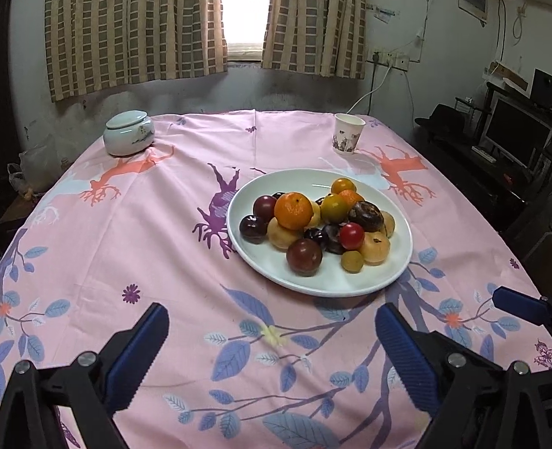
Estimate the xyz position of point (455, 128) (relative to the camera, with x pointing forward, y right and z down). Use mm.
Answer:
(1047, 917, -495)

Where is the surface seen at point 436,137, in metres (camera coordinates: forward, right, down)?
(1.144, 0.847, -0.462)

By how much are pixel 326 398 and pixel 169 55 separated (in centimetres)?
113.7

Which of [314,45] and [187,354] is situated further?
[314,45]

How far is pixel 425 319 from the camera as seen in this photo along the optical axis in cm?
26.5

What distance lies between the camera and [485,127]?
3.721ft

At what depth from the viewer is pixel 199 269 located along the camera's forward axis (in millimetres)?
303

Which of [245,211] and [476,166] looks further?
[476,166]

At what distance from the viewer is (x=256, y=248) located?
0.328 m

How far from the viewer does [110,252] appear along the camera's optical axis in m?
0.314

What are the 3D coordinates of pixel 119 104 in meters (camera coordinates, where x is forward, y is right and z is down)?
(1.034, -0.765, -0.597)

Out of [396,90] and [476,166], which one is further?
[396,90]

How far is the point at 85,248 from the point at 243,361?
0.282 metres

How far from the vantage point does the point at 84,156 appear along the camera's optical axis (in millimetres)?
531

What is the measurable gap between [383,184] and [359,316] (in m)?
0.294

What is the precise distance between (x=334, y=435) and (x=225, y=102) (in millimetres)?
1275

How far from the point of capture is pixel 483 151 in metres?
0.933

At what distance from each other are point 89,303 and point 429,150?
146.5cm

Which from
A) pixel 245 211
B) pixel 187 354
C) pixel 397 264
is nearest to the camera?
pixel 187 354

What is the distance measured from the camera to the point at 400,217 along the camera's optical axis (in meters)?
0.365

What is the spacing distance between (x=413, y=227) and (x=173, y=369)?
39.2 centimetres

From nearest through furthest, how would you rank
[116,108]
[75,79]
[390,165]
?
[390,165] < [75,79] < [116,108]

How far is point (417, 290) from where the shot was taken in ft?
0.975
